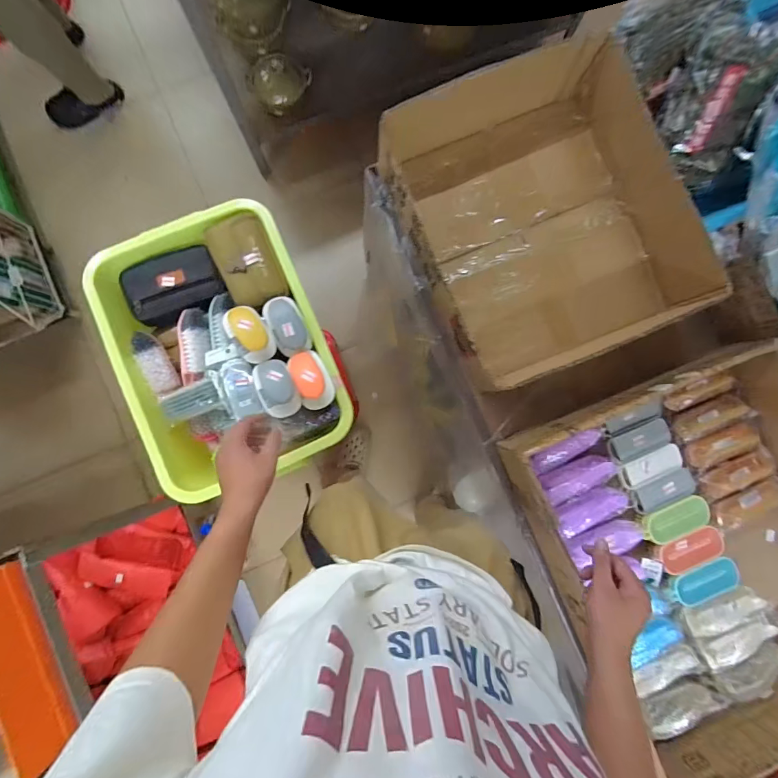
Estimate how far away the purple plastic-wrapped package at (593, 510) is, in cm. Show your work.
Endpoints: (558, 527), (628, 495)
Actual size ≈ 13.3 cm
Size in pixels = √((628 − 558)² + (527 − 495)²) = 77 px
Focal length ≈ 390 px
Distance from the camera = focal length × actual size ÷ size in pixels = 390 × 13.3 ÷ 77 = 67.4 cm
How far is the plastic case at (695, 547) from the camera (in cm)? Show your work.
Endpoints: (661, 564), (723, 536)
Actual size ≈ 12.1 cm
Size in pixels = √((723 − 661)² + (564 − 536)²) = 68 px
Distance from the camera = focal length × actual size ÷ size in pixels = 390 × 12.1 ÷ 68 = 69.4 cm
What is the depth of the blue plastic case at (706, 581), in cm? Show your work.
Endpoints: (672, 598), (738, 569)
Actual size ≈ 12.7 cm
Size in pixels = √((738 − 672)² + (598 − 569)²) = 72 px
Distance from the camera = focal length × actual size ÷ size in pixels = 390 × 12.7 ÷ 72 = 68.8 cm
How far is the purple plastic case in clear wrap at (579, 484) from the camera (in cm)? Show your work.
Endpoints: (544, 493), (612, 461)
Actual size ≈ 13.2 cm
Size in pixels = √((612 − 544)² + (493 − 461)²) = 75 px
Distance from the camera = focal length × actual size ÷ size in pixels = 390 × 13.2 ÷ 75 = 68.6 cm
